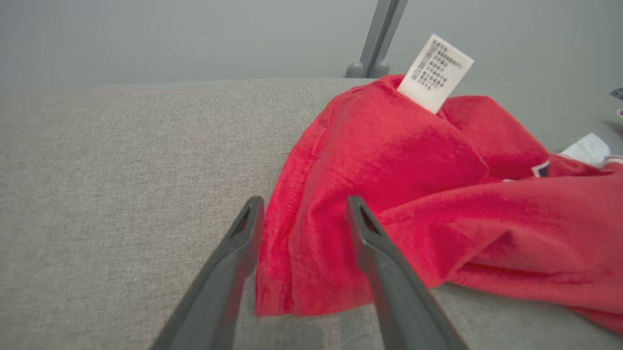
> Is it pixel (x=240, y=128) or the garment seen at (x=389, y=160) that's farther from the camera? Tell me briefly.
For pixel (x=240, y=128) versus the garment seen at (x=389, y=160), the deeper object is pixel (x=240, y=128).
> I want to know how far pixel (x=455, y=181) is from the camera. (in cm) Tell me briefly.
Pixel (x=455, y=181) sits 13.2 centimeters from the camera.
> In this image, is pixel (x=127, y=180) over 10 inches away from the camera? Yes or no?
no
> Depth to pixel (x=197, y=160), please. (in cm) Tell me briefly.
Pixel (x=197, y=160) is at a depth of 17.5 centimeters.
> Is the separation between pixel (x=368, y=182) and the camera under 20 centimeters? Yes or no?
yes
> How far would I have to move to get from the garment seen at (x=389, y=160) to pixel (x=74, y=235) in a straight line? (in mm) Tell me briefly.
The actual distance between the garment seen at (x=389, y=160) and pixel (x=74, y=235) is close to 182 millimeters.
